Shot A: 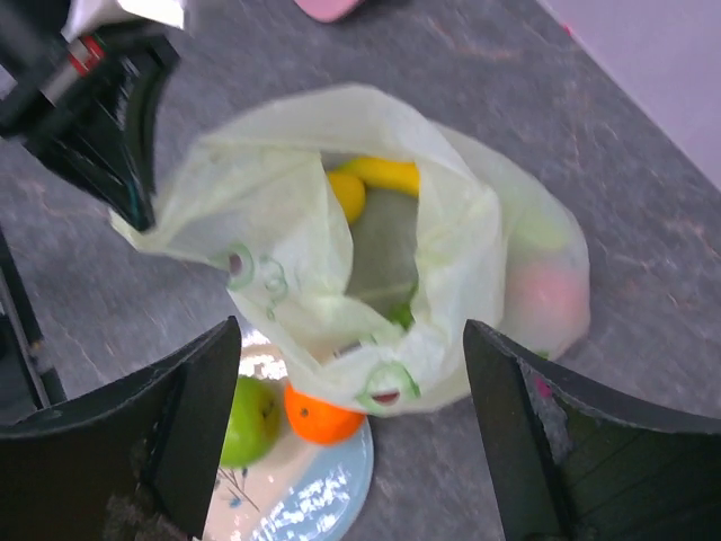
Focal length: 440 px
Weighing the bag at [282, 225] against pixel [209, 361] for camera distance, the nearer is pixel [209, 361].
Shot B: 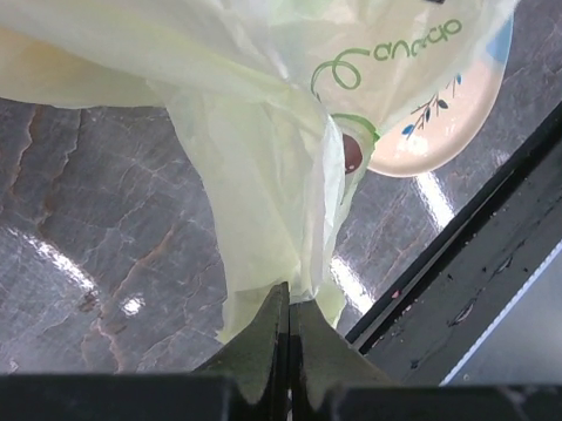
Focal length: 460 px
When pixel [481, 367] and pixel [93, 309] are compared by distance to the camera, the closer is pixel [93, 309].
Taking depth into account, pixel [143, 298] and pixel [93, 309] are 3.1 cm apart.
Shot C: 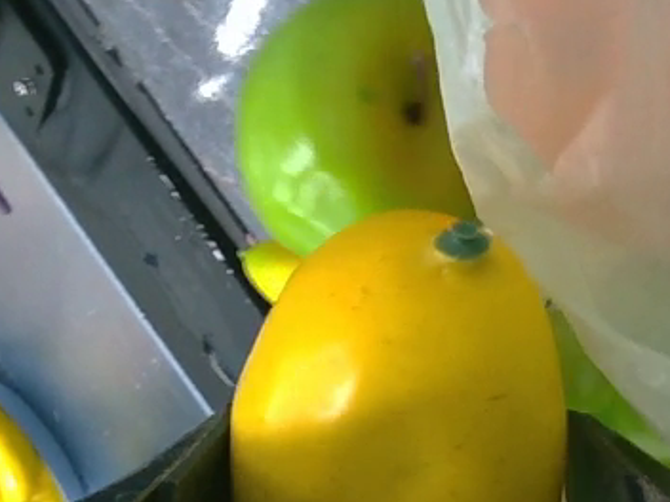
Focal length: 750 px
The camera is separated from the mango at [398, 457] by 10.9 cm.
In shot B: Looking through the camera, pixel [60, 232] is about 27.1 cm away.
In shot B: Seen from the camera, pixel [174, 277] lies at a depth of 31.1 cm.
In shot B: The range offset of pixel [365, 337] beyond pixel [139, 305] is 11.3 cm.
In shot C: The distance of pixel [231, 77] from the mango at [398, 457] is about 25.3 cm.
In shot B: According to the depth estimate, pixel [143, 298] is 30.4 cm from the camera.
